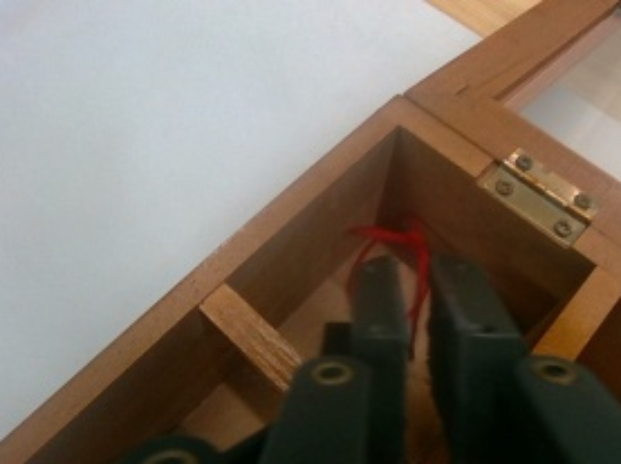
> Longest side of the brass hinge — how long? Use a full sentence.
The estimated length of the brass hinge is 2.4 centimeters.
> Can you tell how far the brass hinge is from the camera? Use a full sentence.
Judging by eye, the brass hinge is 11.2 centimeters from the camera.
